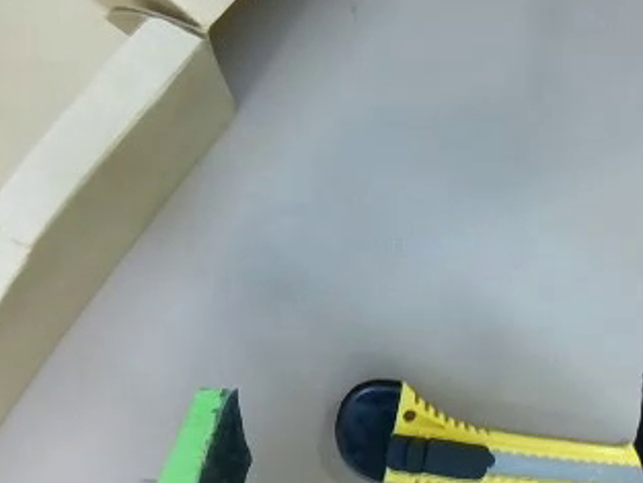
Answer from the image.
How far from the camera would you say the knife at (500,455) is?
0.26 meters.
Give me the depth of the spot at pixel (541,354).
0.26 meters.
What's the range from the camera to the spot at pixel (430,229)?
0.27 meters.
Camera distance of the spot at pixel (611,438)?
0.26 meters.
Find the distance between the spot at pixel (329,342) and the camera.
0.27 meters.
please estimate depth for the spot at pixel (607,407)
0.26 meters.
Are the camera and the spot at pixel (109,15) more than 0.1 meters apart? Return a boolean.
True
